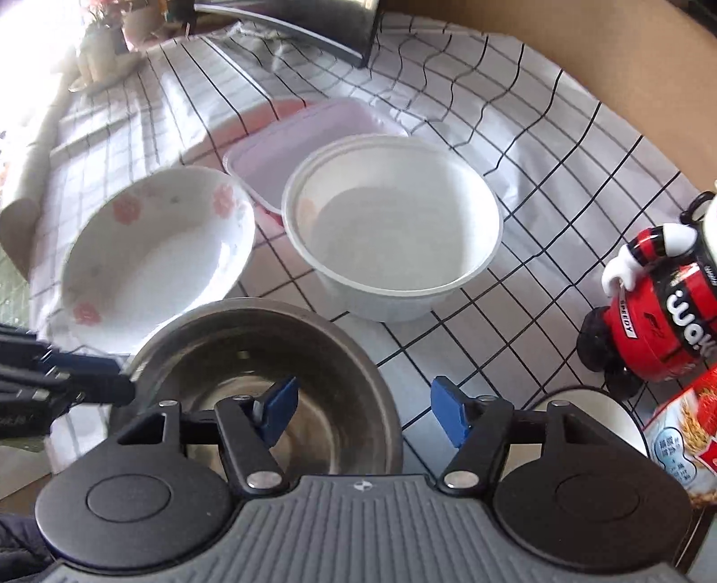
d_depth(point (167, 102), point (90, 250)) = 6 inches
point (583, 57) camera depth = 8 inches
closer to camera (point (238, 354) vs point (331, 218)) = point (238, 354)
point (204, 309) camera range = 8 inches
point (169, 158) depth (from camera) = 13 inches
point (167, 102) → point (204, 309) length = 17 inches
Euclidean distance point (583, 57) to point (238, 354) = 15 inches
